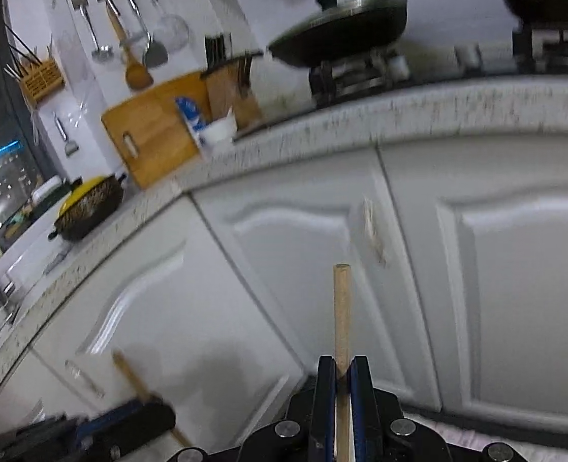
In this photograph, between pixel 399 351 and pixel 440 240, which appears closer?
pixel 440 240

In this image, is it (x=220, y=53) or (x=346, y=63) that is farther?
(x=220, y=53)

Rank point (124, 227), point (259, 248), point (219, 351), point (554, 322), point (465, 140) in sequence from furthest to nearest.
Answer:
point (219, 351), point (259, 248), point (124, 227), point (554, 322), point (465, 140)

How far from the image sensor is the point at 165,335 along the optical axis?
625 mm

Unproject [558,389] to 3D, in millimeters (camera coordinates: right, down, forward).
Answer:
(486, 265, 342)

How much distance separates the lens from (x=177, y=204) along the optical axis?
655 mm

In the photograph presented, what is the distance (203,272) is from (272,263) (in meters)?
0.173

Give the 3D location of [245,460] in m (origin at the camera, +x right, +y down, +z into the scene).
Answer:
(-0.012, 0.055, 0.061)

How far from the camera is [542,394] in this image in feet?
1.225

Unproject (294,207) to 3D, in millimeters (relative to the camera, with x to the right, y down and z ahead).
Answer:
(17, -38, 504)

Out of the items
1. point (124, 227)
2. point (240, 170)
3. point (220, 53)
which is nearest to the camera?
point (240, 170)

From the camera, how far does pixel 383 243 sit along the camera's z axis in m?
0.432

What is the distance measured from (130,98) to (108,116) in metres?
0.091

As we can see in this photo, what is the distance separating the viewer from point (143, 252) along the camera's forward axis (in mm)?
598

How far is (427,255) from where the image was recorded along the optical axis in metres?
0.398

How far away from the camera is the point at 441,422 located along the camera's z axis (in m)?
0.578

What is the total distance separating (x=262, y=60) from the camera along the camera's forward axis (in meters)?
1.005

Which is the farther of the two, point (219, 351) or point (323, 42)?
point (219, 351)

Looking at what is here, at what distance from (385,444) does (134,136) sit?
975 millimetres

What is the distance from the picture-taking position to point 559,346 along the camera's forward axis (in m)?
0.310

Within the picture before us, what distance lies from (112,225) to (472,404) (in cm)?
84.1

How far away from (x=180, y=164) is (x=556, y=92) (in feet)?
3.080

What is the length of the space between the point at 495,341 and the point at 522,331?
59mm
